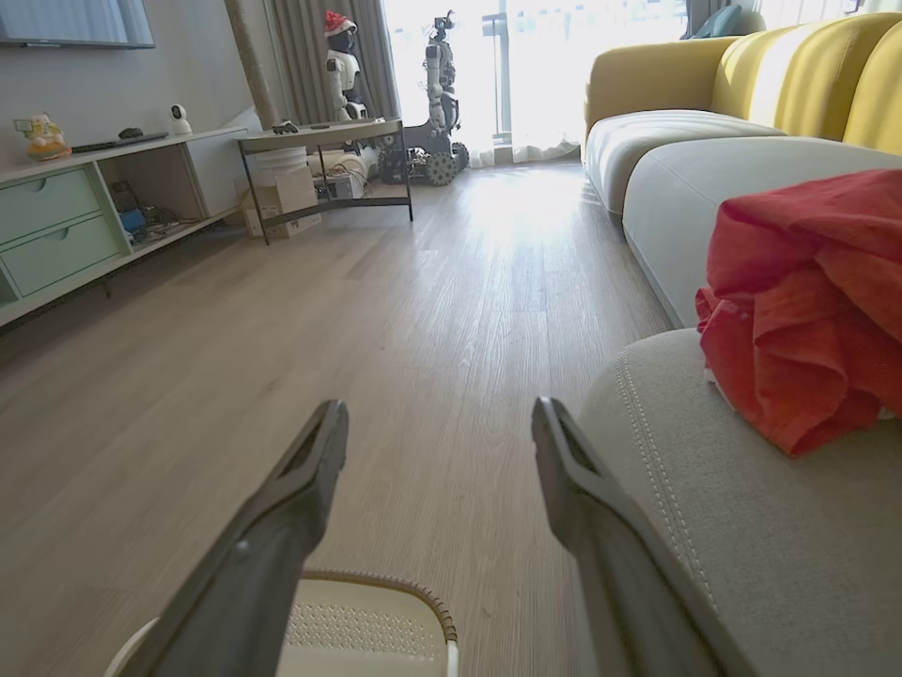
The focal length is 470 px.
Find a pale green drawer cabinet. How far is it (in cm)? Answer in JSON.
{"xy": [38, 222], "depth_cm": 140.7}
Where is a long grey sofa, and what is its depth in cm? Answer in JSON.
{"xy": [682, 198], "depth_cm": 102.0}
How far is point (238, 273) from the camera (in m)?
1.952
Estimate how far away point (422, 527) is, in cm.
71.4
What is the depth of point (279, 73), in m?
3.315
